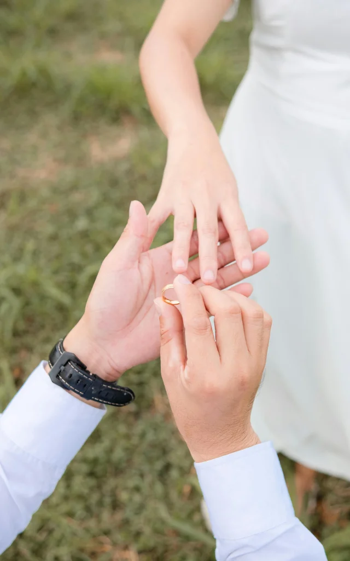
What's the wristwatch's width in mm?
21

